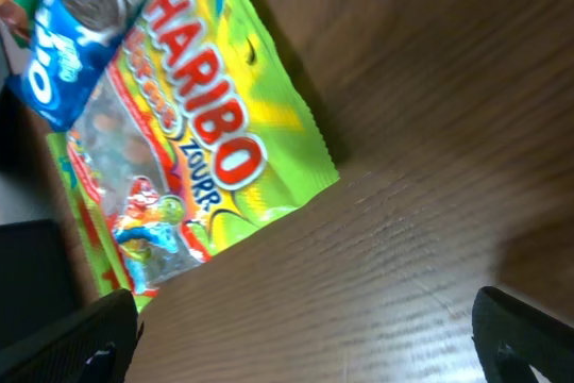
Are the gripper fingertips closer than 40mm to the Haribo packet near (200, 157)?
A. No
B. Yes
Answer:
A
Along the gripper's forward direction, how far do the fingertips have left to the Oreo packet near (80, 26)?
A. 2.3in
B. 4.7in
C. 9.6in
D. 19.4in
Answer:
B
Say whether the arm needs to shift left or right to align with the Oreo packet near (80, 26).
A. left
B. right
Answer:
A
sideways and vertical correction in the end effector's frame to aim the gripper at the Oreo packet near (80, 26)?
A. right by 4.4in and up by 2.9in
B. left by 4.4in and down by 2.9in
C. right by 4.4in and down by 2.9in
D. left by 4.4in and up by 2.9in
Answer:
D
